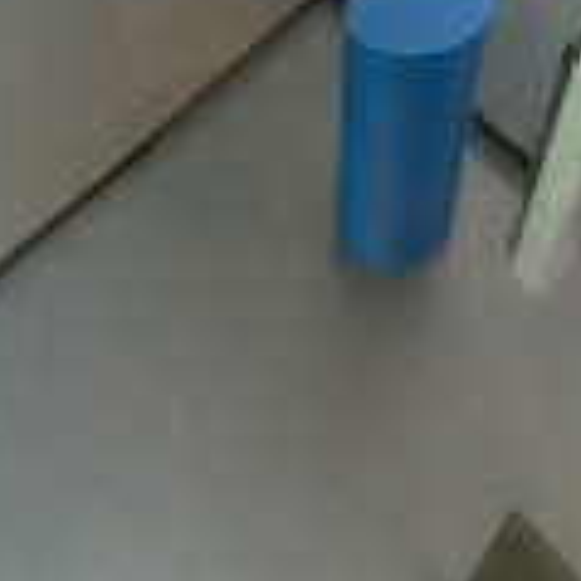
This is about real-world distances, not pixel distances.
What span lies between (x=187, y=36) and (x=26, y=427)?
15.4 cm

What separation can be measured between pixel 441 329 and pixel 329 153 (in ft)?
0.283

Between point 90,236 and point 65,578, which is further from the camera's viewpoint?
point 90,236

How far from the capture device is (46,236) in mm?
348

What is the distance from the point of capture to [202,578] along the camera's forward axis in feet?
0.937

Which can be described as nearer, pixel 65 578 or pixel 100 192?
pixel 65 578

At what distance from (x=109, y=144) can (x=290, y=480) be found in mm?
144

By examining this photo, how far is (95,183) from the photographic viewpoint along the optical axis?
1.154 feet

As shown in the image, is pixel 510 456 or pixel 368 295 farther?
pixel 368 295

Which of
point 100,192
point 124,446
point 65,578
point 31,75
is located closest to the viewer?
point 65,578

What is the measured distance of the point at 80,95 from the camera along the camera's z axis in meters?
0.344

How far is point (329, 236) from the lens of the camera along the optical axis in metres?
0.346

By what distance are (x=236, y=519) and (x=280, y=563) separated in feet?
0.069

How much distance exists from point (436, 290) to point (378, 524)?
0.084 metres

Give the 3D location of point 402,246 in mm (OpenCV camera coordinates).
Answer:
(46, -14, 310)

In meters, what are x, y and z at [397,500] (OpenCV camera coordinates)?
(0.041, 0.060, 0.296)

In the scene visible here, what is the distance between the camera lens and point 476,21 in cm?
25.8

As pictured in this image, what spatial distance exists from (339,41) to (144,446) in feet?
0.620

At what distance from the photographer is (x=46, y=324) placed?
1.085ft

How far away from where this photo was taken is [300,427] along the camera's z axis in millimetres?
309

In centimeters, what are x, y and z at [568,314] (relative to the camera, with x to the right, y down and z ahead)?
(12.0, 0.8, 32.7)

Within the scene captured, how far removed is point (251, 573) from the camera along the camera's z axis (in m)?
0.286

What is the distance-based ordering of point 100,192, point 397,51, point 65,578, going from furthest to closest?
point 100,192, point 65,578, point 397,51
